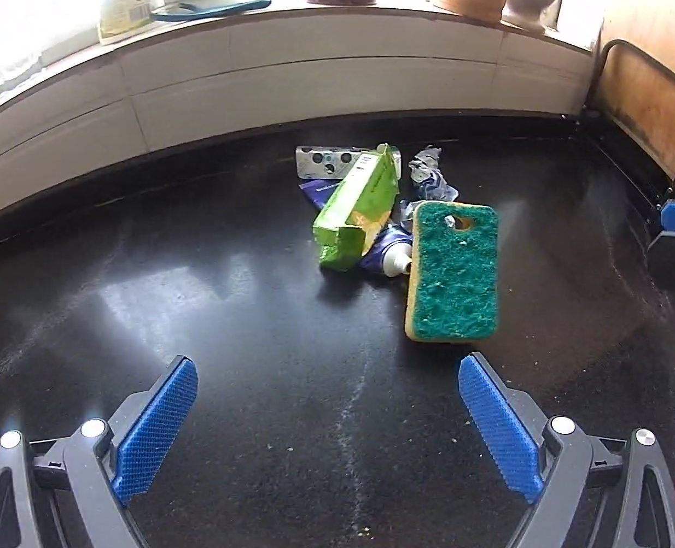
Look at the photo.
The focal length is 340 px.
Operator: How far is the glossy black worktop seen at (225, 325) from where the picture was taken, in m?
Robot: The camera is 0.250 m from the glossy black worktop seen at (225, 325).
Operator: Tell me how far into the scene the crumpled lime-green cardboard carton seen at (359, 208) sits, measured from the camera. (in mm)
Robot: I'd estimate 257 mm.
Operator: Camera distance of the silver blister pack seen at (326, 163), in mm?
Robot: Its depth is about 341 mm.
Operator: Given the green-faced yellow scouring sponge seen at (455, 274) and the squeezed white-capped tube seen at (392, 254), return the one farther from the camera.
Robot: That's the squeezed white-capped tube.
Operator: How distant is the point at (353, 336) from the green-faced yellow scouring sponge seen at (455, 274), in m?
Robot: They're about 0.088 m apart.
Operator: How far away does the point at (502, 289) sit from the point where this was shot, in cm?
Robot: Maybe 27.8 cm.
